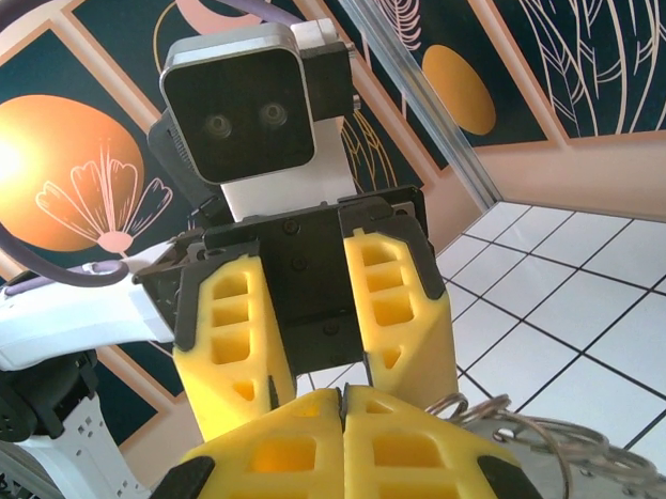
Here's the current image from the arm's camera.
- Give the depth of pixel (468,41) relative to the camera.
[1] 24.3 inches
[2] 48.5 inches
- 1
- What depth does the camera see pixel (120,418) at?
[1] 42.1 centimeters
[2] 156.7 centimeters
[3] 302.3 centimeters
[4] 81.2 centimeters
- 4
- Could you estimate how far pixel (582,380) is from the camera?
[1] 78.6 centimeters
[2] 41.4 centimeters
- 2
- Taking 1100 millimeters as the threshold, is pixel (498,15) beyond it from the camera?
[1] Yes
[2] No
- 2
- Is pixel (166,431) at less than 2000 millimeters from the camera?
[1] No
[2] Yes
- 2
